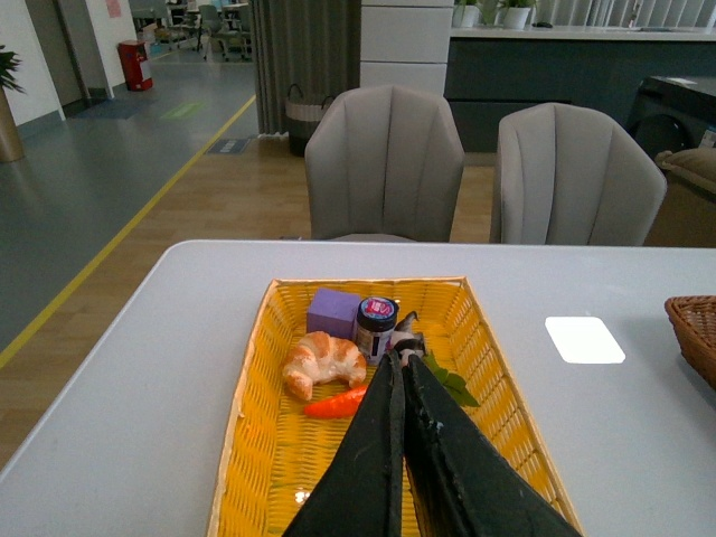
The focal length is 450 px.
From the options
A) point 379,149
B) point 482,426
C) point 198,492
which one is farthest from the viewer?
point 379,149

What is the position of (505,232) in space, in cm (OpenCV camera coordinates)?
(37.4, -10.6, 112.6)

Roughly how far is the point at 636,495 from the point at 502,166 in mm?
846

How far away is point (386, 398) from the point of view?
8.1 centimetres

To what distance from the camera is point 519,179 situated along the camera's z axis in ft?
3.720

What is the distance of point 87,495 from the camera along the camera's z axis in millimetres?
426

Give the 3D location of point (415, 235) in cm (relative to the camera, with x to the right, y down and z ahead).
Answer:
(18.8, -12.4, 143.6)

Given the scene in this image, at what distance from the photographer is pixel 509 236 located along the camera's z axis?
44.58 inches

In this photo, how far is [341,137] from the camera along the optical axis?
1284 mm

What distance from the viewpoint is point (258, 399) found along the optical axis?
466 mm

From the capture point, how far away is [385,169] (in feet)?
4.462

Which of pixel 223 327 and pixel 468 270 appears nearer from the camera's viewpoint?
pixel 223 327

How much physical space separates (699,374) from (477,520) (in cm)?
66.8

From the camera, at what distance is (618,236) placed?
4.072ft

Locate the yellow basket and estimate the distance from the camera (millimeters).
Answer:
[263, 437], 443 millimeters

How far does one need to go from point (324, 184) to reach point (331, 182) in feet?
0.076

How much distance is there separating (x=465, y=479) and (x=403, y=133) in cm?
130.7

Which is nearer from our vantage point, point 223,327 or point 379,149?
point 223,327
